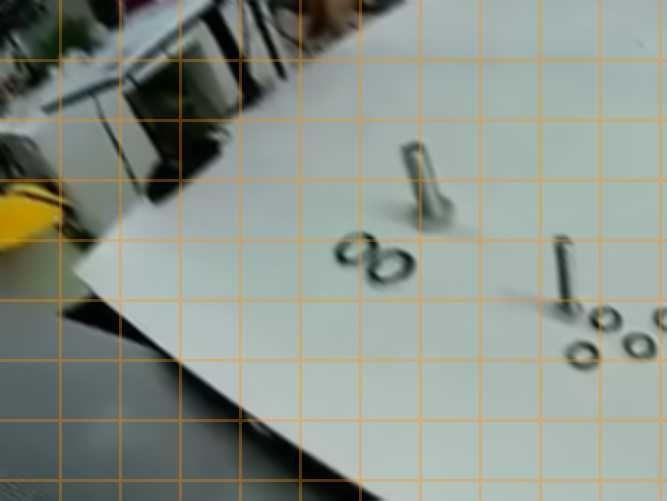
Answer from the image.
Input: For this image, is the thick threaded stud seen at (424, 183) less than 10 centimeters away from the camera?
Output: no
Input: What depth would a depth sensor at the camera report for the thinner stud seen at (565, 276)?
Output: about 26.2 centimeters
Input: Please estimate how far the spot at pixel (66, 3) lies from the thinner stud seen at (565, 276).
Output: about 508.4 centimeters
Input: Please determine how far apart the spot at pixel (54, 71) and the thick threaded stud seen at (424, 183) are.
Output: about 324.4 centimeters
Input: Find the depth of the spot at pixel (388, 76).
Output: about 65.0 centimeters
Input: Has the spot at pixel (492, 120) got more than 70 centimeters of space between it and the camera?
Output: no
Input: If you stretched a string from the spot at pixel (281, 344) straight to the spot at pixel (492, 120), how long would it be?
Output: about 29.6 centimeters
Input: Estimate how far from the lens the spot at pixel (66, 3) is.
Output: about 389.8 centimeters
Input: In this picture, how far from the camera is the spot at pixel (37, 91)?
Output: about 277.4 centimeters
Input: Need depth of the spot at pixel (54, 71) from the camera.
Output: about 277.8 centimeters
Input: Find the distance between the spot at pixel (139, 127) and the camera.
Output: about 218.0 centimeters
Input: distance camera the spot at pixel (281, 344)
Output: about 36.3 centimeters
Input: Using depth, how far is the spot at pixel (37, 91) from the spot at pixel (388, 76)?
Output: about 301.4 centimeters
